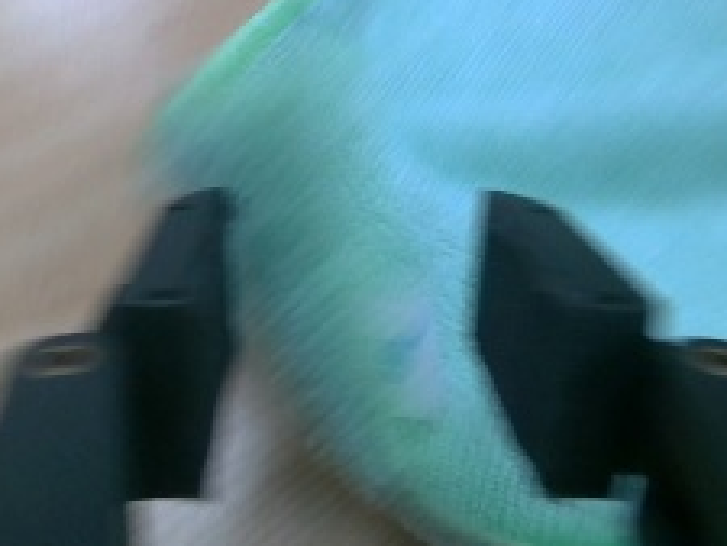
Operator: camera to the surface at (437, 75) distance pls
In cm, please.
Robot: Its depth is about 18.6 cm.
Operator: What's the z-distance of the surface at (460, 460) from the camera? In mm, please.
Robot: Depth: 131 mm.
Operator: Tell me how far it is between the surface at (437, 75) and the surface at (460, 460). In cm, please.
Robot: 10.3 cm
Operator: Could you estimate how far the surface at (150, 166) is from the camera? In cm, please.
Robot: 17.9 cm, roughly.
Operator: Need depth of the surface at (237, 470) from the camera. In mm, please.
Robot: Somewhere near 147 mm.
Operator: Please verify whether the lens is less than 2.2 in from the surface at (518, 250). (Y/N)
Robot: N
